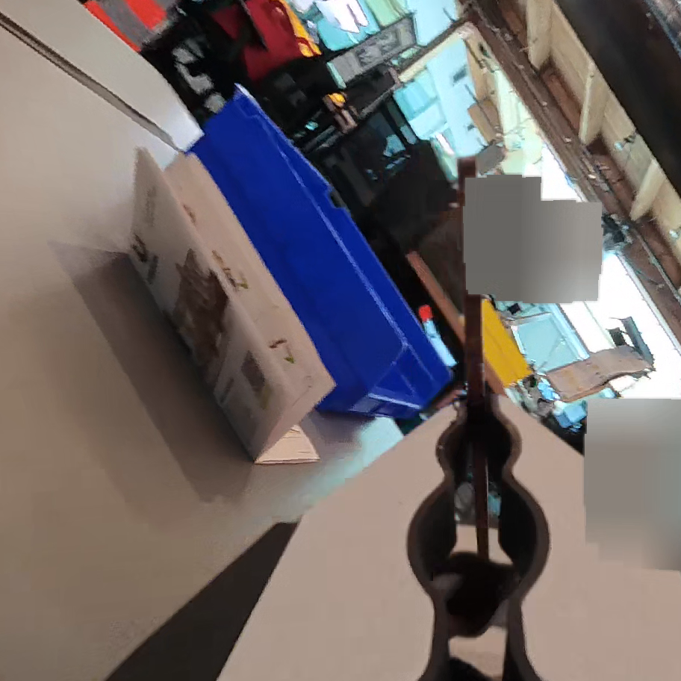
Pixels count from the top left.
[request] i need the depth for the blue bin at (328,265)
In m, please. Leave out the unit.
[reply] 0.567
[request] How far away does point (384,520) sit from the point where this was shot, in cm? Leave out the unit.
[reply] 9.4
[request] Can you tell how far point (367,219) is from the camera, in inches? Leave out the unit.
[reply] 93.8
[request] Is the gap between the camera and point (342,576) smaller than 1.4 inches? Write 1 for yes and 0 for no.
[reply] 0
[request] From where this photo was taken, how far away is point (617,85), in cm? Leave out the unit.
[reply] 428.7
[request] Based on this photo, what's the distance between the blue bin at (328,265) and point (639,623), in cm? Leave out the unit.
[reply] 51.2
